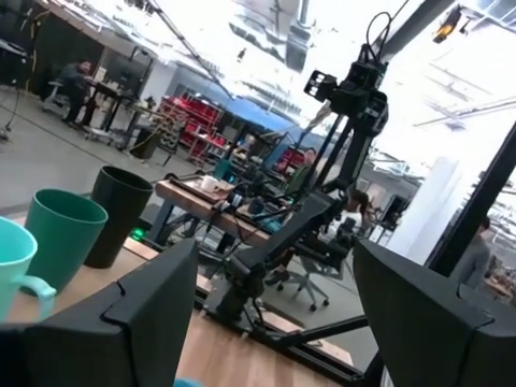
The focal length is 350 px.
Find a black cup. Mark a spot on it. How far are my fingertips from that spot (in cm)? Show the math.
Where the fingertips would meet: at (283, 257), depth ≈ 11.0 cm
Black cup: at (123, 191), depth ≈ 45.4 cm
Ahead = object depth - fingertip depth = 45.4 - 11.0 = 34.4 cm
Right of the fingertips ≈ -17.7 cm
Down from the fingertips ≈ -2.5 cm
Distance = √(ahead² + right² + down²) = √(34.4² + (-17.7)² + (-2.5)²) = 38.8 cm
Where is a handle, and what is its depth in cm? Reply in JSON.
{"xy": [29, 281], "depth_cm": 26.7}
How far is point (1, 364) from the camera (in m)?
0.035
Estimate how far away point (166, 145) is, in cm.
562.5
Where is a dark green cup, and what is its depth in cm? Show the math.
Pixel: (68, 218)
Opposite edges: (26, 219), (87, 253)
Apparent span = √((87 - 26)² + (253 - 219)²) = 70 px
Real span ≈ 6.9 cm
Distance from the camera = focal length · real span / apparent span = 350 · 6.9 / 70 = 34.5 cm
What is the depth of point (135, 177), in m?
0.515
